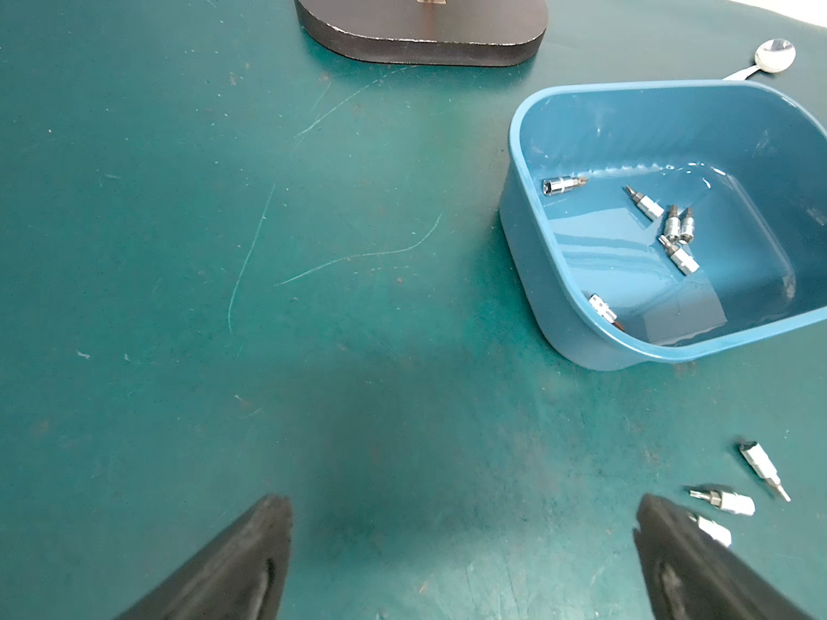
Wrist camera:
> Gripper needs to go left or right to reach the blue storage box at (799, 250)? Format: JSON
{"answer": "right"}
> As viewed from the wrist camera, by how much is the blue storage box above or below the gripper's line in m? Format: JSON Use signs: + is up.
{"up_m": 0.008}
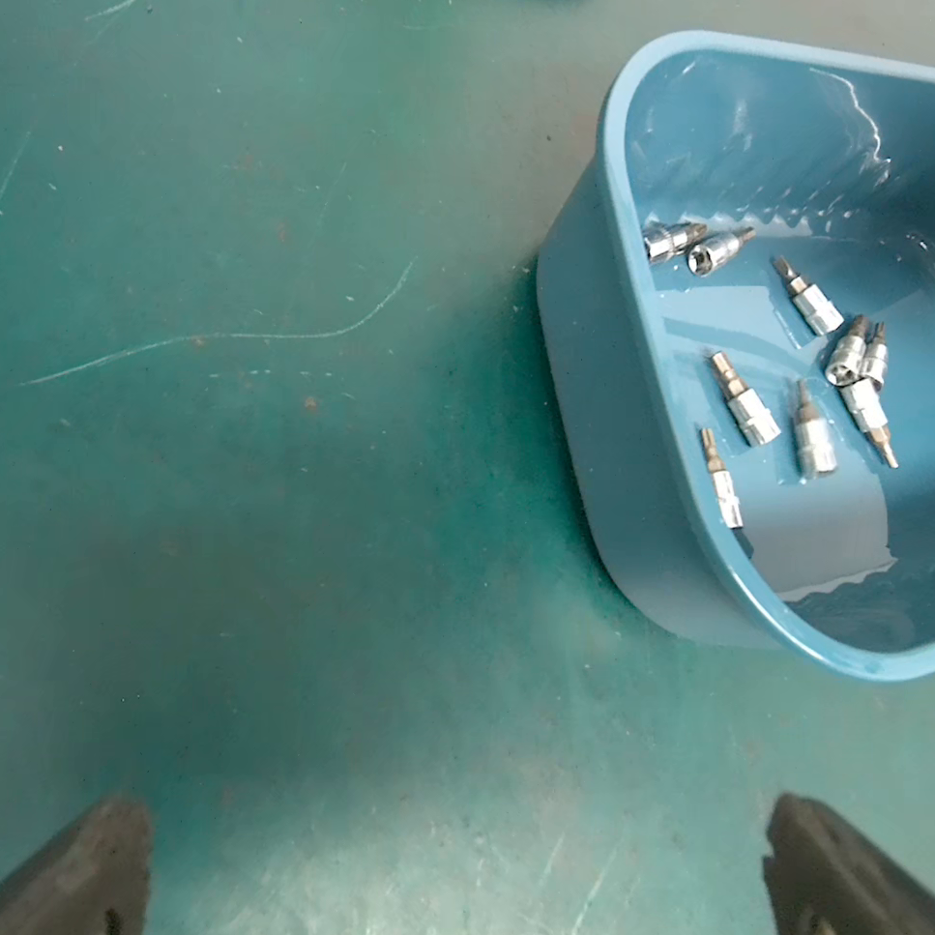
> Gripper needs to go left or right to reach the blue storage box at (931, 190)? Format: JSON
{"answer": "right"}
> As viewed from the wrist camera, by how much is the blue storage box above or below the gripper's line in m? Format: JSON Use signs: + is up.
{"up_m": 0.065}
